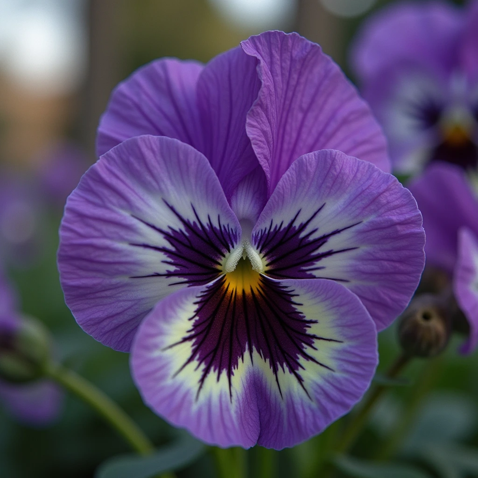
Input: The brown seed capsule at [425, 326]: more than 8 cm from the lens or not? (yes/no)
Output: Yes.
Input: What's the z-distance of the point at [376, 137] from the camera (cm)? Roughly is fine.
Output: 16 cm.
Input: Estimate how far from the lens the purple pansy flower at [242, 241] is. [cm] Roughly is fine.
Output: 14 cm.
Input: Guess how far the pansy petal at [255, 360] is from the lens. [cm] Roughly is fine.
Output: 14 cm.
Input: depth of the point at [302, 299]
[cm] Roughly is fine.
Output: 14 cm.
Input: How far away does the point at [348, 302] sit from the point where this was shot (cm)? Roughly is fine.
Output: 13 cm.
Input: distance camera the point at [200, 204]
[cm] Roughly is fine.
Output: 14 cm.
